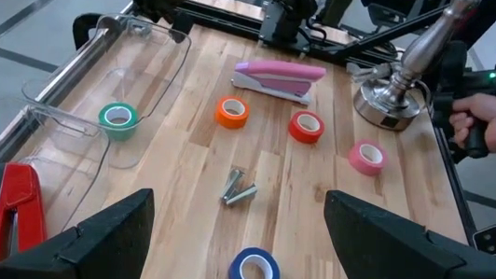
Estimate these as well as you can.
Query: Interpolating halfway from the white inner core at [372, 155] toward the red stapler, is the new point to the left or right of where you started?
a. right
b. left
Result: b
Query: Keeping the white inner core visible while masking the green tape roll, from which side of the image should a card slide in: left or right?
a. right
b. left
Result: b
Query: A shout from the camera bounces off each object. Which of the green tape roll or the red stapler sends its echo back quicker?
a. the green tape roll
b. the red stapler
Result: b
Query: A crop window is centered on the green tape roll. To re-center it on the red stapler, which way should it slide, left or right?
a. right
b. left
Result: b
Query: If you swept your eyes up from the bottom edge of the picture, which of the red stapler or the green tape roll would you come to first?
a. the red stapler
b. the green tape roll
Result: a
